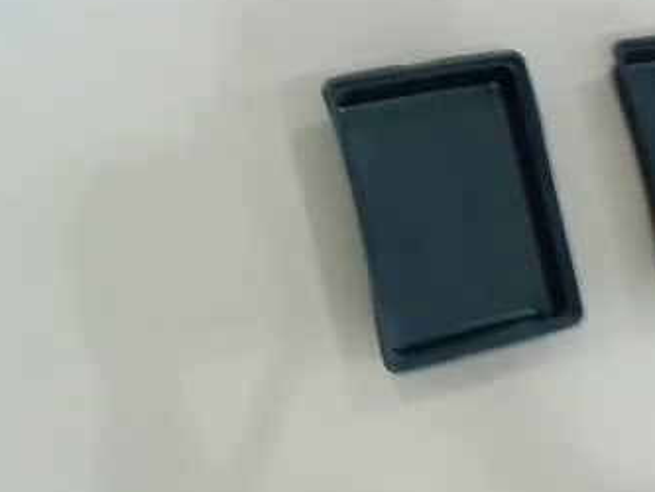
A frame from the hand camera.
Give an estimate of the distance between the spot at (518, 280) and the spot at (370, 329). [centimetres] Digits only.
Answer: 10.7
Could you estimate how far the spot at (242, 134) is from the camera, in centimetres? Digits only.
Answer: 45.9
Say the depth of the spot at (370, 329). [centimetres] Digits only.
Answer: 46.0
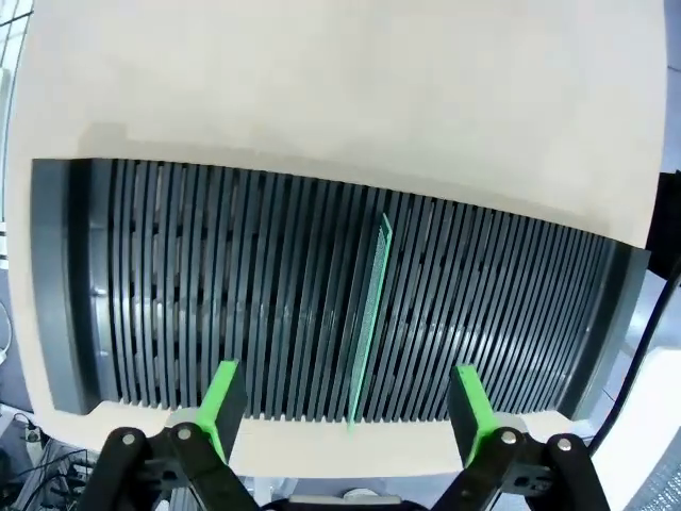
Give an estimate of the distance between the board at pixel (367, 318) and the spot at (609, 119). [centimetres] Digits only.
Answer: 28.7
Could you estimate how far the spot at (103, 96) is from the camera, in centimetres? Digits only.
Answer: 20.5
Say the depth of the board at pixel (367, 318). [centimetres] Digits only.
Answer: 25.1
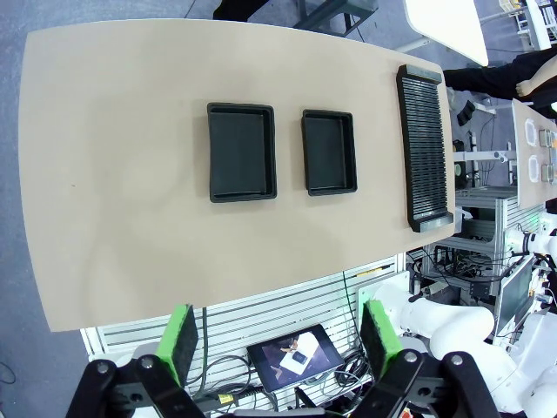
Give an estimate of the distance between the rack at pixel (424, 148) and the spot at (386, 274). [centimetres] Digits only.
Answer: 44.8
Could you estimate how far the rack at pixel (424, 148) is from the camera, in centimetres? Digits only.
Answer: 85.2
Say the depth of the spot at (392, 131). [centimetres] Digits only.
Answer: 81.1
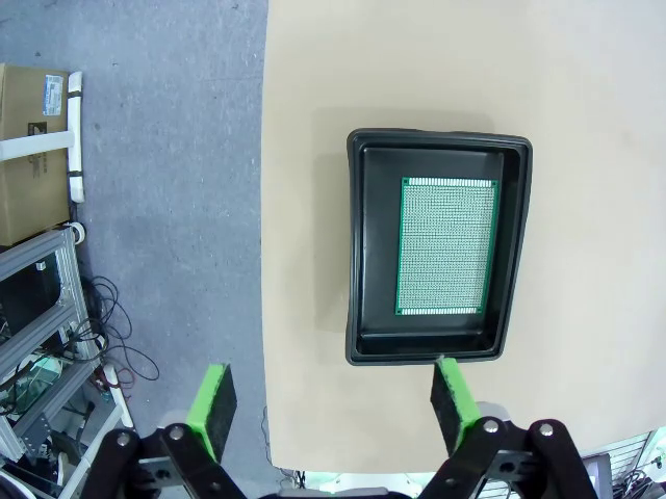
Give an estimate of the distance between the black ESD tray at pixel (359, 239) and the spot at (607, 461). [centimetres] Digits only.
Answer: 81.5
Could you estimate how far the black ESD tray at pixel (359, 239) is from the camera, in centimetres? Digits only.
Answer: 27.5
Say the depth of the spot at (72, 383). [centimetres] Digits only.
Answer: 114.8
